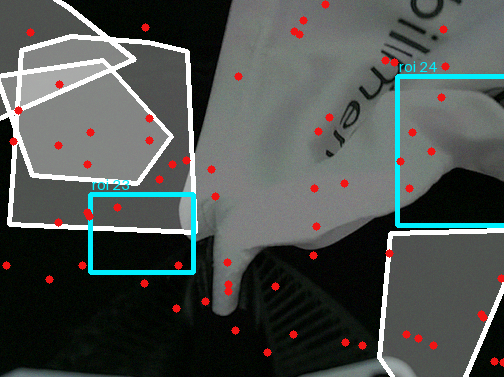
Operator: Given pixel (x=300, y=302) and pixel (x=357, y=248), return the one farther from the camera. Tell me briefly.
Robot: Pixel (x=357, y=248) is further away.
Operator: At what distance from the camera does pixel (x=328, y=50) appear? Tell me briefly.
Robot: 0.165 metres.
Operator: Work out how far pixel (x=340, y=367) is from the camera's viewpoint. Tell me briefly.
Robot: I'd estimate 0.081 metres.
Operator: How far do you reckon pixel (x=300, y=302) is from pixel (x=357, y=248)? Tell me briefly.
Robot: approx 0.093 metres
